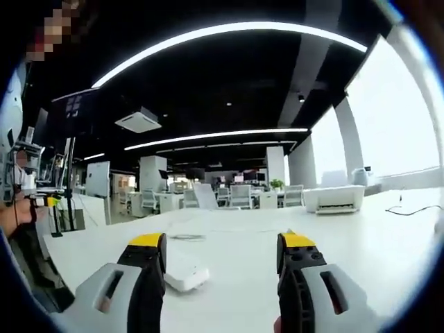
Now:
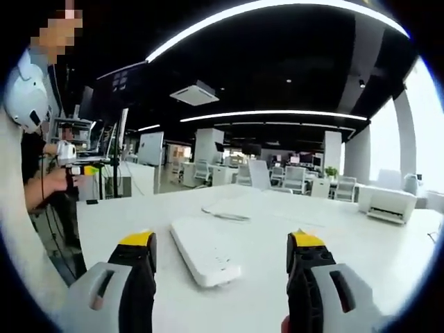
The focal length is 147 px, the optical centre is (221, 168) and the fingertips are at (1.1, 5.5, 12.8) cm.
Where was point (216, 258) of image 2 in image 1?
[186, 267]
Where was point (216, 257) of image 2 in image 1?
[185, 267]
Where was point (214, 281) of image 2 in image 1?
[190, 284]
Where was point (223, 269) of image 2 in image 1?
[194, 273]
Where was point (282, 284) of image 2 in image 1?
[249, 284]
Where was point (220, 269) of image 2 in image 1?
[192, 273]
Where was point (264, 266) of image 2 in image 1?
[228, 269]
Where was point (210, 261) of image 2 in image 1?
[181, 269]
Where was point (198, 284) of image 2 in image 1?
[176, 289]
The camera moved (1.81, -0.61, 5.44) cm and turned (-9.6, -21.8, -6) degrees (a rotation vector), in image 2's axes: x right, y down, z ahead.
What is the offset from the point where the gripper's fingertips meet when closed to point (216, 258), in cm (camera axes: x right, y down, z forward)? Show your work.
Match in image 1: (186, 267)
Lens distortion: too large to triangulate
Estimated depth ≈ 20.0 cm
Right of the camera ≈ -0.8 cm
Down from the camera ≈ 14.3 cm
Offset = (right, down, depth) − fingertips = (-0.8, 14.3, 20.0) − (1.1, 5.5, 12.8) = (-1.9, 8.8, 7.2) cm
Between the fingers? no
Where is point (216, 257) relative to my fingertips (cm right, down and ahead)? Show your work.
Match in image 1: (185, 267)
Lens distortion: too large to triangulate
Estimated depth ≈ 20.5 cm
Right of the camera ≈ -0.9 cm
Down from the camera ≈ 14.3 cm
Offset = (right, down, depth) − fingertips = (-0.9, 14.3, 20.5) − (1.1, 5.5, 12.8) = (-2.0, 8.8, 7.7) cm
Between the fingers? no
